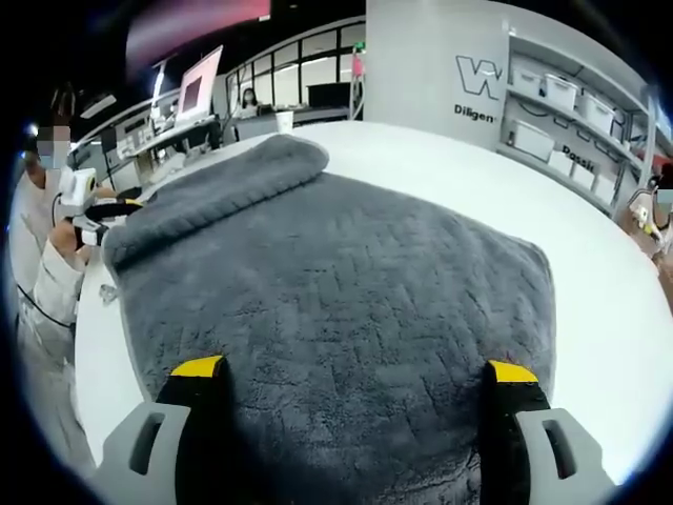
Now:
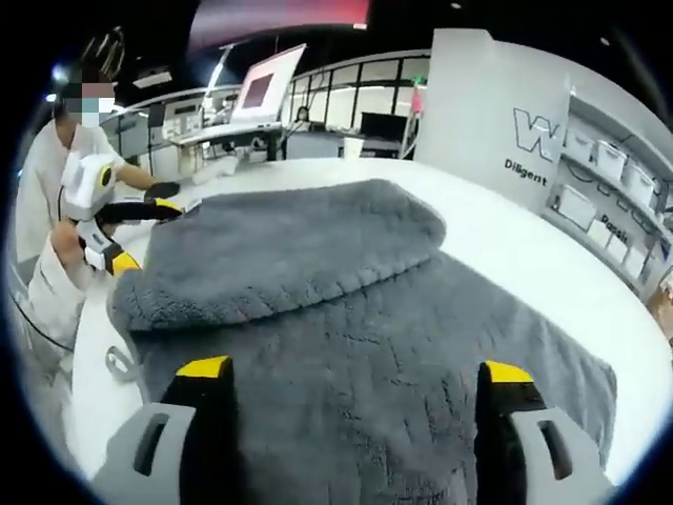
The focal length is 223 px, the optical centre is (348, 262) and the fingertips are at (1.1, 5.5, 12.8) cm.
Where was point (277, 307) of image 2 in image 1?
[208, 217]
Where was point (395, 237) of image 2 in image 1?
[286, 169]
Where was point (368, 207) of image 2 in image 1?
[269, 156]
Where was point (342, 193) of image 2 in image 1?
[253, 153]
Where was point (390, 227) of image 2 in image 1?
[283, 165]
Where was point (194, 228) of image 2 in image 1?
[154, 208]
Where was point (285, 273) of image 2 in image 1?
[213, 202]
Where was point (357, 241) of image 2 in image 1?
[260, 179]
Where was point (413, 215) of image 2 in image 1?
[300, 151]
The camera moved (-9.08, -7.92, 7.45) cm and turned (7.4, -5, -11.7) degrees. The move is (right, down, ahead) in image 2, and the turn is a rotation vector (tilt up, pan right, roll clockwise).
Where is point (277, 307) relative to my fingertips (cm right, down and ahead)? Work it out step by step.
In image 1: (208, 217)
Lens distortion: too large to triangulate
Estimated depth: about 14.5 cm
Right of the camera: about -4.9 cm
Down from the camera: about 3.1 cm
Offset = (right, down, depth) - fingertips = (-4.9, 3.1, 14.5) - (1.1, 5.5, 12.8) = (-6.0, -2.4, 1.7) cm
Between the fingers? no
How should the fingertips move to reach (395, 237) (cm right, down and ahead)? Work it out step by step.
In image 1: (286, 169)
Lens distortion: too large to triangulate
Estimated depth: about 23.8 cm
Right of the camera = (x - centre x) * depth / focal length = (395 - 348) * 23.8 / 223 = 5.0 cm
Down from the camera = (y - centre y) * depth / focal length = (237 - 262) * 23.8 / 223 = -2.7 cm
Offset = (right, down, depth) - fingertips = (5.0, -2.7, 23.8) - (1.1, 5.5, 12.8) = (3.9, -8.2, 11.0) cm
Between the fingers? no
